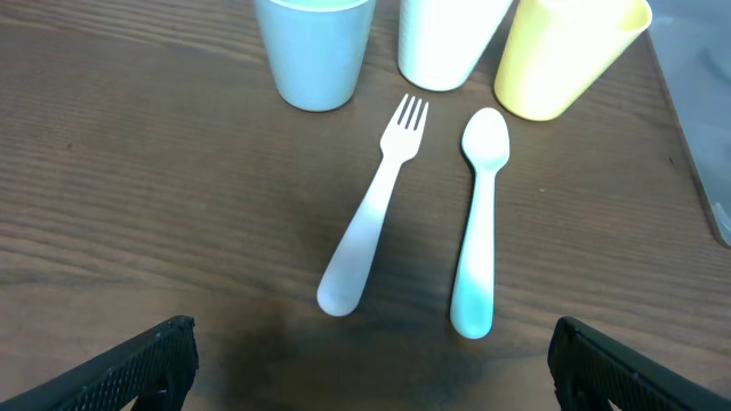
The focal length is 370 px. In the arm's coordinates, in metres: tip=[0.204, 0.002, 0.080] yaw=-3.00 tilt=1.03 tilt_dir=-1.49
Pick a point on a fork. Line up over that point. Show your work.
Fork: pixel (340, 287)
Going straight down, the gripper lands at: (343, 385)
Error right in the picture: about -0.004 m
Error up in the picture: about 0.046 m
Picture right, in the arm's axes = (cos(yaw), sin(yaw)) = (cos(-3.00), sin(-3.00)) = (-0.990, -0.141)
Picture up, in the arm's axes = (-sin(yaw), cos(yaw)) = (0.141, -0.990)
Move = error right * picture right + error up * picture up = -0.004 * (-0.990, -0.141) + 0.046 * (0.141, -0.990) = (0.010, -0.045) m
Goal = tip + move = (0.204, 0.002) + (0.010, -0.045) = (0.214, -0.043) m
Length of the move = sqrt(0.010^2 + (-0.045)^2) = 0.046 m
Lined up before moving (within 0.02 m)? 0.046 >= 0.02, so no
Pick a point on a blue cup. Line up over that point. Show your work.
Blue cup: pixel (315, 30)
Going straight down, the gripper lands at: (343, 385)
Error right in the picture: about -0.027 m
Error up in the picture: about 0.161 m
Picture right, in the arm's axes = (cos(yaw), sin(yaw)) = (cos(-3.00), sin(-3.00)) = (-0.990, -0.141)
Picture up, in the arm's axes = (-sin(yaw), cos(yaw)) = (0.141, -0.990)
Move = error right * picture right + error up * picture up = -0.027 * (-0.990, -0.141) + 0.161 * (0.141, -0.990) = (0.049, -0.156) m
Goal = tip + move = (0.204, 0.002) + (0.049, -0.156) = (0.253, -0.154) m
Length of the move = sqrt(0.049^2 + (-0.156)^2) = 0.164 m
Lined up before moving (within 0.02 m)? 0.164 >= 0.02, so no
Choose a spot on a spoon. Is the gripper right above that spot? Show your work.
Spoon: pixel (486, 142)
Going straight down, the gripper lands at: (343, 385)
Error right in the picture: about 0.089 m
Error up in the picture: about 0.152 m
Picture right, in the arm's axes = (cos(yaw), sin(yaw)) = (cos(-3.00), sin(-3.00)) = (-0.990, -0.141)
Picture up, in the arm's axes = (-sin(yaw), cos(yaw)) = (0.141, -0.990)
Move = error right * picture right + error up * picture up = 0.089 * (-0.990, -0.141) + 0.152 * (0.141, -0.990) = (-0.067, -0.163) m
Goal = tip + move = (0.204, 0.002) + (-0.067, -0.163) = (0.137, -0.161) m
Length of the move = sqrt((-0.067)^2 + (-0.163)^2) = 0.176 m
Lined up (within 0.02 m)? 0.176 >= 0.02, so no
